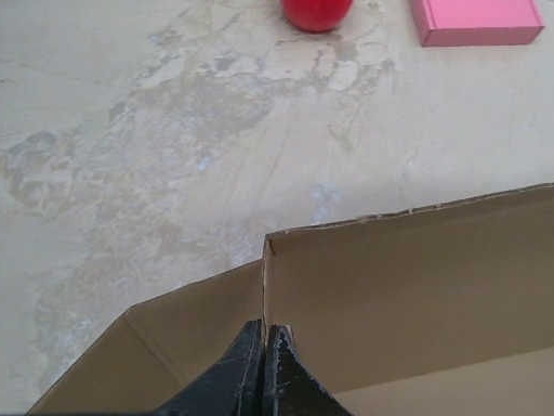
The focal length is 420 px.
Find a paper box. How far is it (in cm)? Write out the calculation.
Position in the image: (446, 22)
Edges: (416, 23), (542, 23)
Span in pixels = 542 - 416 = 126 px
Actual span: about 13.3 cm
Distance from the camera = focal length * actual span / span in pixels = 420 * 13.3 / 126 = 44.3 cm
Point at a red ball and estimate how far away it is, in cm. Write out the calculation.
Position in the image: (328, 16)
Edges: (286, 16), (344, 16)
Span in pixels = 344 - 286 = 58 px
Actual span: about 5.8 cm
Distance from the camera = focal length * actual span / span in pixels = 420 * 5.8 / 58 = 42.0 cm
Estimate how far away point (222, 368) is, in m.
0.100
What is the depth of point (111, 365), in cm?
21.2
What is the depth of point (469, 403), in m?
0.332
